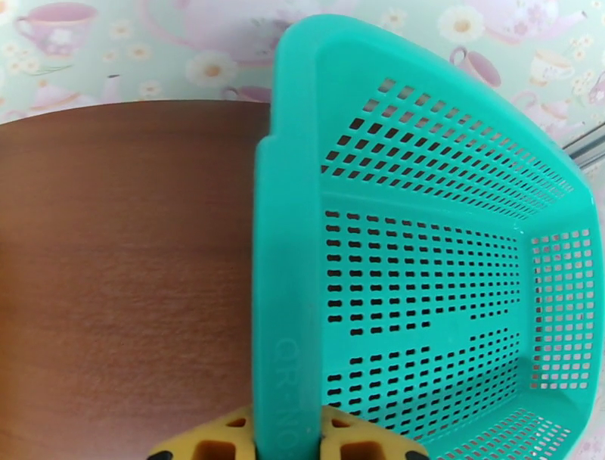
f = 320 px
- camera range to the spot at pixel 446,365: 22.9 centimeters
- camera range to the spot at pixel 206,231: 21.1 centimeters
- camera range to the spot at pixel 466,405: 23.1 centimeters
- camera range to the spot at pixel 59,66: 15.0 centimeters
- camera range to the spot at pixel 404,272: 22.8 centimeters
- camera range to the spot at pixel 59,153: 18.9 centimeters
